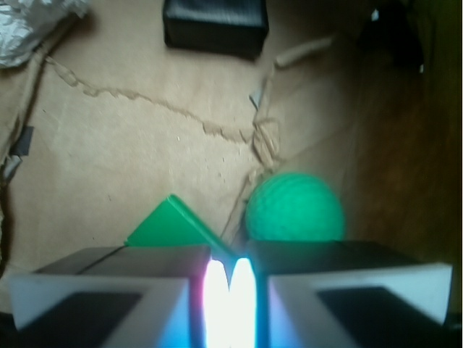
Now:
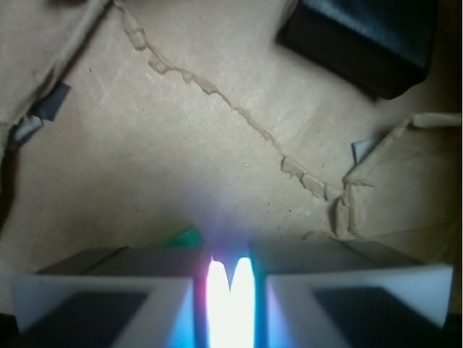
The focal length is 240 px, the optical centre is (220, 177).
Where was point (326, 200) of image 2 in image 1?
[245, 141]
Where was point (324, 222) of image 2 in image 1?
[251, 158]
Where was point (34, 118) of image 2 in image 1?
[14, 157]
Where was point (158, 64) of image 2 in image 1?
[90, 90]
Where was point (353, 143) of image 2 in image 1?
[250, 96]
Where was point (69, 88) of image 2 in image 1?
[33, 128]
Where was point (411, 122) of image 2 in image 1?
[277, 64]
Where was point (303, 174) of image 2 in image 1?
[221, 129]
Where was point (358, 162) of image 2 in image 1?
[258, 107]
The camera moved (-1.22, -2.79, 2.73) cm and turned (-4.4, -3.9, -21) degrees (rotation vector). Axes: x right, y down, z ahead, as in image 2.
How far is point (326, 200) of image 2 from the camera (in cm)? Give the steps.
Same point in image 1: (245, 141)
Lens distortion: small
With the camera's turn undone = (245, 141) rotated by (4.4, 3.9, 21) degrees = (277, 137)
Shift in y = 137 − 200 = -63 px
Pixels from centre = 137 − 177 = -40 px
Depth = (focal length × move down − pixels from centre × move ahead) ÷ shift = (240 × (-2.79) − (-40) × 2.73) ÷ (-63) = (-669.6 − (-109.2)) ÷ (-63) = -560.4 ÷ (-63) = 8.9 cm
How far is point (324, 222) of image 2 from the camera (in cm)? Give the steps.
Same point in image 1: (251, 158)
Lens distortion: small
With the camera's turn undone = (251, 158) rotated by (4.4, 3.9, 21) degrees = (276, 155)
Shift in y = 155 − 222 = -67 px
Pixels from centre = 155 − 177 = -22 px
Depth = (focal length × move down − pixels from centre × move ahead) ÷ shift = (240 × (-2.79) − (-22) × 2.73) ÷ (-67) = (-669.6 − (-60.06)) ÷ (-67) = -609.54 ÷ (-67) = 9.1 cm
